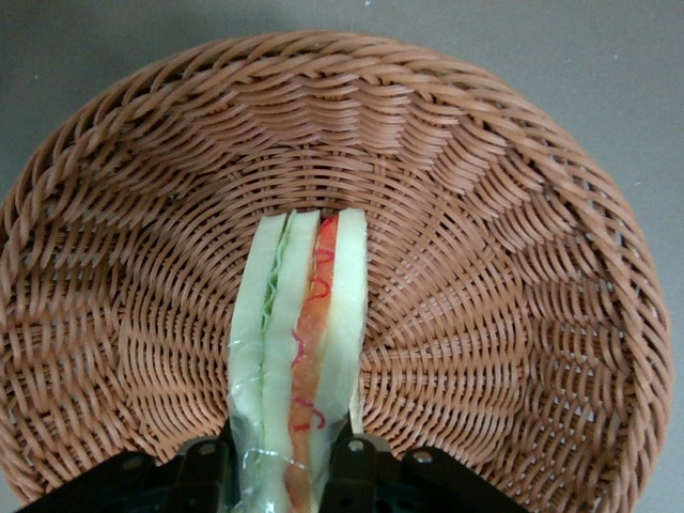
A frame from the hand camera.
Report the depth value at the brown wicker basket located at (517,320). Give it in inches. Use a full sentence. The estimated depth of the brown wicker basket located at (517,320) from the camera is 8.0 inches.
